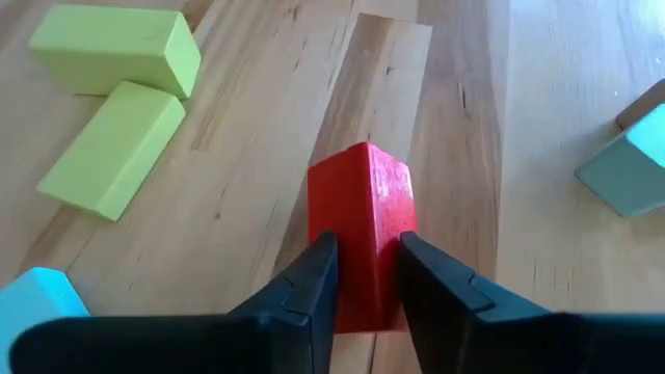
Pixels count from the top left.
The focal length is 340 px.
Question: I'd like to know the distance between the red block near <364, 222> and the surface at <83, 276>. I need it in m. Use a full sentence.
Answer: Measured point to point, the red block near <364, 222> and the surface at <83, 276> are 0.099 m apart.

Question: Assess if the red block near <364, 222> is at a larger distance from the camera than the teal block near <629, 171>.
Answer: No

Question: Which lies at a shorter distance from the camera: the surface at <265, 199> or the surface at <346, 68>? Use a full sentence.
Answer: Of the surface at <265, 199> and the surface at <346, 68>, the shallower in depth is the surface at <265, 199>.

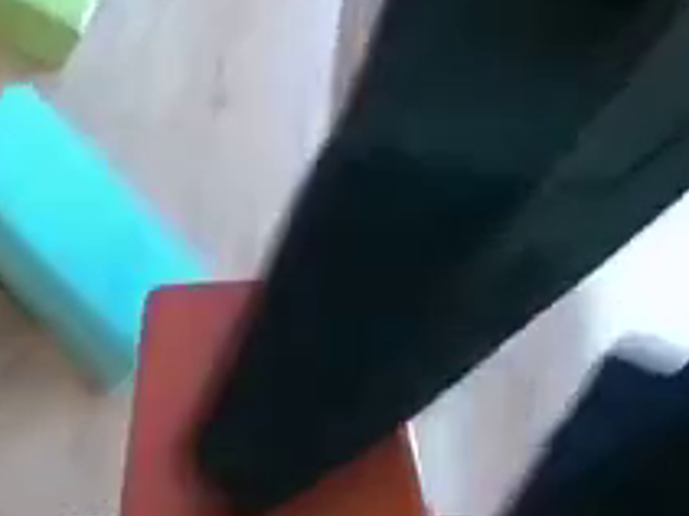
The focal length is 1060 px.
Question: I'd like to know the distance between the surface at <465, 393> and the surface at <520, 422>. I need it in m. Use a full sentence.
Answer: Measured point to point, the surface at <465, 393> and the surface at <520, 422> are 0.018 m apart.

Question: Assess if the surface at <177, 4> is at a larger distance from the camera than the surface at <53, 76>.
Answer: Yes

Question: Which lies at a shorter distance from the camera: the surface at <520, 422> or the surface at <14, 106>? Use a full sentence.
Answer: Of the surface at <520, 422> and the surface at <14, 106>, the shallower in depth is the surface at <14, 106>.

